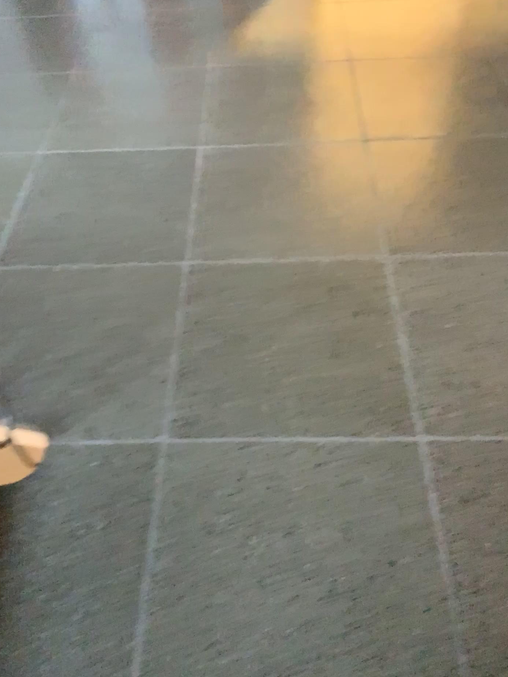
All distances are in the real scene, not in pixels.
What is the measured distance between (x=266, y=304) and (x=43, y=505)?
2.86ft

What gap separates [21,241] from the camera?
2143 mm

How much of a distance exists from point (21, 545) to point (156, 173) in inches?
59.7

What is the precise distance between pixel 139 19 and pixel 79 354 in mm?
2374

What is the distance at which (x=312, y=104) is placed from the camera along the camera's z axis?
264 cm

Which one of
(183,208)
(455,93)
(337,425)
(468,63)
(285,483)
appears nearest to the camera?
(285,483)

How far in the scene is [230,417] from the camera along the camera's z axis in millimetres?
1618

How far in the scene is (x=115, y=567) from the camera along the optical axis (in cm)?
137

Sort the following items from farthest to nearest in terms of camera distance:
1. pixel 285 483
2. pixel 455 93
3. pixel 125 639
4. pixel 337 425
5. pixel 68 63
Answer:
pixel 68 63 > pixel 455 93 > pixel 337 425 > pixel 285 483 > pixel 125 639

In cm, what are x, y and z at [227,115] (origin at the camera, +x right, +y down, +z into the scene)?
(-12, -100, 262)

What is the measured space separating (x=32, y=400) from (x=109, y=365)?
238 millimetres

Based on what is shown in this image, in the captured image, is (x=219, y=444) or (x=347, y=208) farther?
(x=347, y=208)

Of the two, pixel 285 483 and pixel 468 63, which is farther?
pixel 468 63

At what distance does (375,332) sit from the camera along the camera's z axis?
1785 millimetres

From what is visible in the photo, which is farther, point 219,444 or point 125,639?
point 219,444

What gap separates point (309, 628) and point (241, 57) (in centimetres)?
265

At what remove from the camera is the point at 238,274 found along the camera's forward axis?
197 cm

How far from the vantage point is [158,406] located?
165cm

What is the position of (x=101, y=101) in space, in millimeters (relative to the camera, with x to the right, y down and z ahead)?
(-720, -1117, 2752)

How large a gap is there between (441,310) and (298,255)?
509 millimetres

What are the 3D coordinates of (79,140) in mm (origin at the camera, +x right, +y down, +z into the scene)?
(-763, -867, 2550)

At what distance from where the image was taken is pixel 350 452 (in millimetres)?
1530

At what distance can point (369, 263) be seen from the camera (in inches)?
77.6
